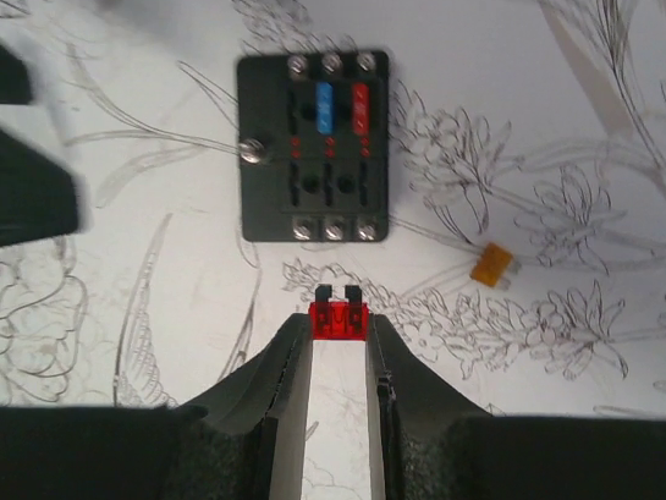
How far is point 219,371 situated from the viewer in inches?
9.85

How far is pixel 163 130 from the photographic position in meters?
0.24

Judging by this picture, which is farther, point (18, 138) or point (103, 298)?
point (103, 298)

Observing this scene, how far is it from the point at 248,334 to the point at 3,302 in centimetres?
13.9

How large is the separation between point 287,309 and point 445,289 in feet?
0.26

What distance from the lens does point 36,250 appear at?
0.26 m

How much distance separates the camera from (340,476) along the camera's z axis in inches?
9.81

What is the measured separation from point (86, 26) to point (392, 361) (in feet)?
0.75

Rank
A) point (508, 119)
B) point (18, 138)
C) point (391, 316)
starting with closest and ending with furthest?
1. point (18, 138)
2. point (508, 119)
3. point (391, 316)

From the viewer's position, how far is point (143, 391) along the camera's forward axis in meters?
0.26

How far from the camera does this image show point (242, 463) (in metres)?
0.05

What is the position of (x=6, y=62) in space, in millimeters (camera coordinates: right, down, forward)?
(-107, -61, 160)

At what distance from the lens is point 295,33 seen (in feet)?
0.72

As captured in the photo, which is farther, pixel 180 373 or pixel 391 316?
pixel 180 373

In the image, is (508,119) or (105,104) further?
(105,104)

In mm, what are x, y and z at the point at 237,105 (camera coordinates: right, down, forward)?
(-44, -67, 226)

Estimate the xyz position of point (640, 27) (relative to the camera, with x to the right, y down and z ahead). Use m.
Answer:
(0.129, -0.093, 0.200)

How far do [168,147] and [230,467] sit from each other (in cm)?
21.4

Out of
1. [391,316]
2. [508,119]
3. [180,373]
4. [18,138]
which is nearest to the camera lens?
[18,138]

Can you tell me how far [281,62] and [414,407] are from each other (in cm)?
18.4

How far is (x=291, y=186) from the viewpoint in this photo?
0.21 meters

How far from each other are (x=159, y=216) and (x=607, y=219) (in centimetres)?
21.3

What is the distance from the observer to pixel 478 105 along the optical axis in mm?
214
